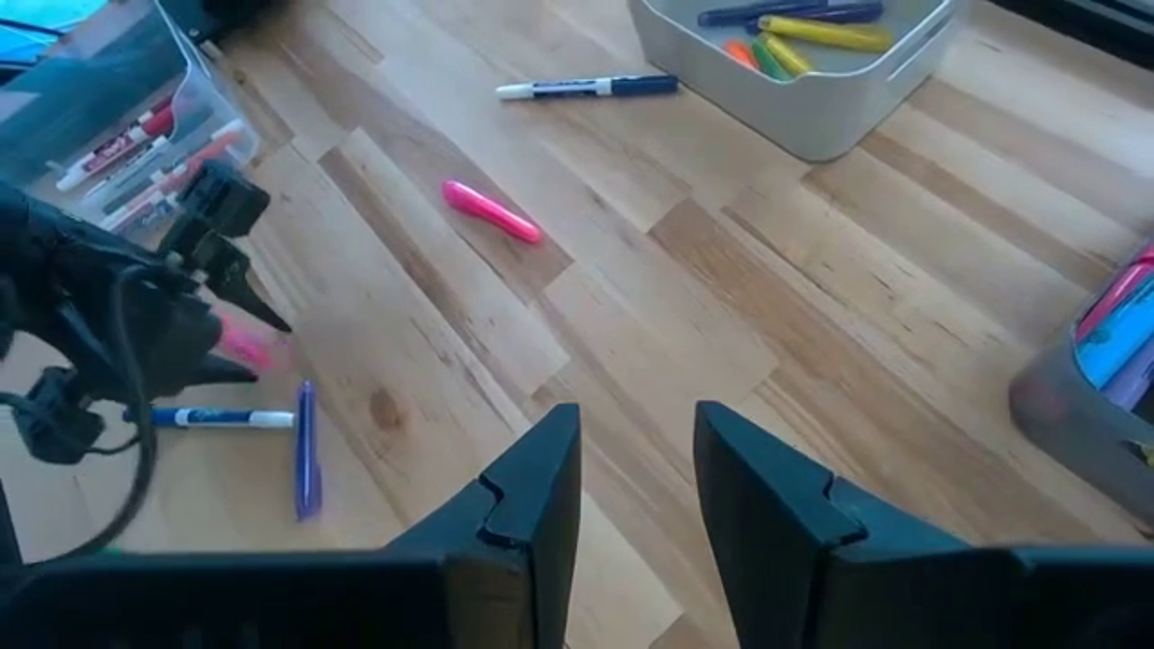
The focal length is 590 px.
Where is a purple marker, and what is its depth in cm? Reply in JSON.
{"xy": [311, 498], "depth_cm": 35.2}
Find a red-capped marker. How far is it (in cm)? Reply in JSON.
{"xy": [466, 199], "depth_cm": 40.8}
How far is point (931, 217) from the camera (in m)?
0.337
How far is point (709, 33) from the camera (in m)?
0.422
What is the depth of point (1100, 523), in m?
0.265
